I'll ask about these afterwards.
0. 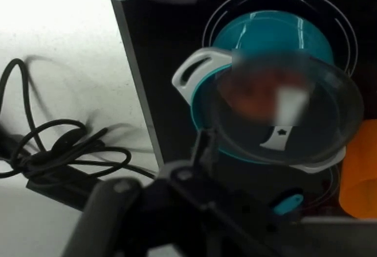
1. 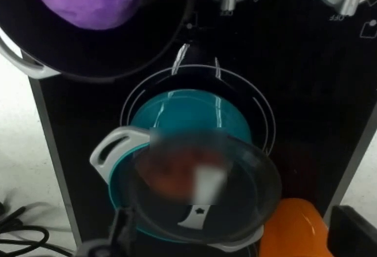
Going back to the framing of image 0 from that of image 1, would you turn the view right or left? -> left
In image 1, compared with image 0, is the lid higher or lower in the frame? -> lower
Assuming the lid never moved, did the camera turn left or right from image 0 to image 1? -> right
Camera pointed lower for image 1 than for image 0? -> no
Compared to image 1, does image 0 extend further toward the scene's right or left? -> left
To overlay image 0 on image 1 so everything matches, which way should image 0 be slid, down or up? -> down
